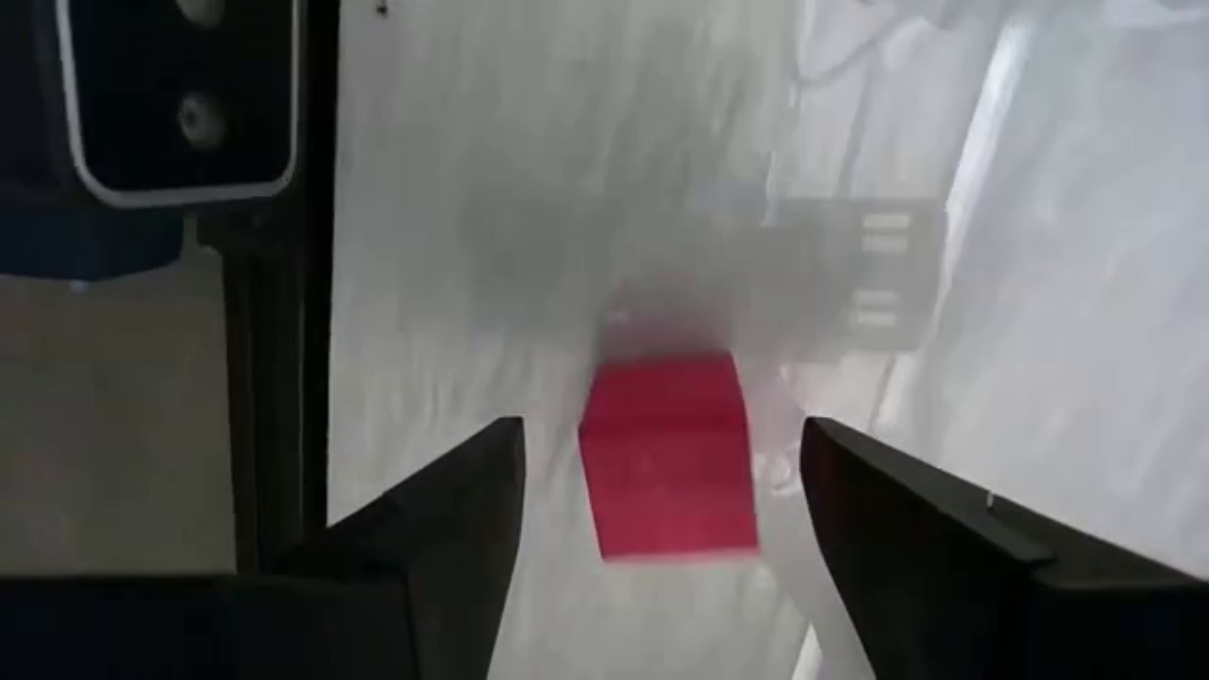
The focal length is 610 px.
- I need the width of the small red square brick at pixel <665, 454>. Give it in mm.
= 29
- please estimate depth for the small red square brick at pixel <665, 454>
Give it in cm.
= 10.8
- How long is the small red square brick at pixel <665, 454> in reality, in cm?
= 4.2
